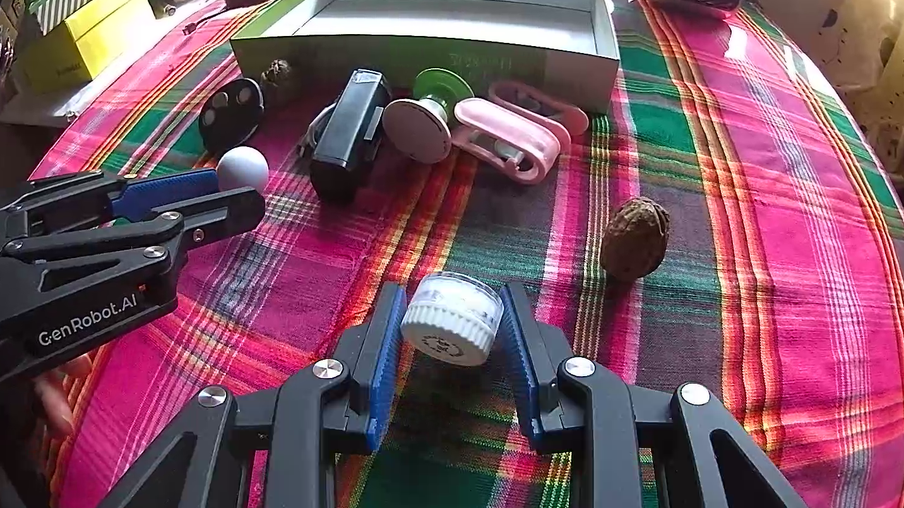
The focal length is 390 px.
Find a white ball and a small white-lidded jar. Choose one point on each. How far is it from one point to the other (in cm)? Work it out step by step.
White ball: pixel (242, 168), depth ≈ 15.7 cm
Small white-lidded jar: pixel (452, 315), depth ≈ 9.7 cm
Gap across the image ≈ 10.3 cm
Depth gap = 15.7 - 9.7 = 6.0 cm
Distance = sqrt(gap across the image^2 + depth gap^2) = sqrt(10.3^2 + 6.0^2) = 11.9 cm
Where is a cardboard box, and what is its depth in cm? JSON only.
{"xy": [487, 22], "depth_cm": 27.1}
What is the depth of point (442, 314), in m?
0.098
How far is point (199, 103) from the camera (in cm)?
23.5
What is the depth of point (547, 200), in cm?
16.2
